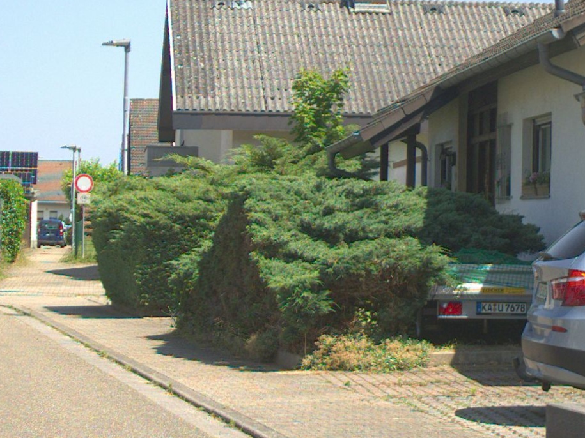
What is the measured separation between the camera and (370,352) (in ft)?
71.8

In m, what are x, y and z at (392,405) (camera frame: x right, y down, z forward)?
(0.83, 1.53, 18.09)

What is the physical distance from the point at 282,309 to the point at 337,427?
7250 millimetres

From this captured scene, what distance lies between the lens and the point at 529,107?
2904 centimetres

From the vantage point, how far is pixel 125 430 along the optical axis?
52.6 ft

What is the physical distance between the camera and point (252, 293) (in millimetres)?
24900

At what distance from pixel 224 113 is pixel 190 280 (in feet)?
73.0

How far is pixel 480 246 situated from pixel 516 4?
107ft

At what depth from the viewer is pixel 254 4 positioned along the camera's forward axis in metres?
55.8

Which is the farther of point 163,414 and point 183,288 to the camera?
point 183,288

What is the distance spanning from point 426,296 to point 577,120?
4538 millimetres

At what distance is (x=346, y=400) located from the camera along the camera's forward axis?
1874cm

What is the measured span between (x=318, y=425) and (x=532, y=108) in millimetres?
13027

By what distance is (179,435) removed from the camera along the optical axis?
51.7 ft

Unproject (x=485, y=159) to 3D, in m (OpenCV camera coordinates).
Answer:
(2.96, -0.90, 33.61)

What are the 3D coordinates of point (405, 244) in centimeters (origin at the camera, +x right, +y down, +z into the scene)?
(113, 25, 2204)

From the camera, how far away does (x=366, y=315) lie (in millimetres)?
24279

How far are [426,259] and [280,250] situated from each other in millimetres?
1932

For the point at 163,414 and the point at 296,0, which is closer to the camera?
the point at 163,414

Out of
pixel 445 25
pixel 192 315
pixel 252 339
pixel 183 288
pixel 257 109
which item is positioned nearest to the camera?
pixel 252 339

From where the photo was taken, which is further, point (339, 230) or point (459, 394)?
point (339, 230)

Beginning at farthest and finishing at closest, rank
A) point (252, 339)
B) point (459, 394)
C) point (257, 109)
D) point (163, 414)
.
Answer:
point (257, 109) → point (252, 339) → point (459, 394) → point (163, 414)

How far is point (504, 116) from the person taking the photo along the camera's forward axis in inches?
1266
